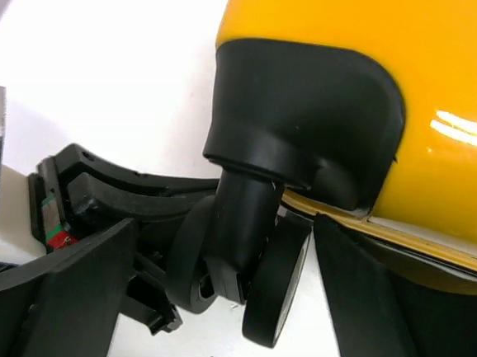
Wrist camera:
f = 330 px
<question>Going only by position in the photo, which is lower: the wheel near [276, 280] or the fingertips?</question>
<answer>The wheel near [276, 280].</answer>
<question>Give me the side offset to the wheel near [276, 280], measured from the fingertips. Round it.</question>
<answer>Right 2 cm.</answer>
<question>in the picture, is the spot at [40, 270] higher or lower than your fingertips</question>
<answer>Lower.</answer>
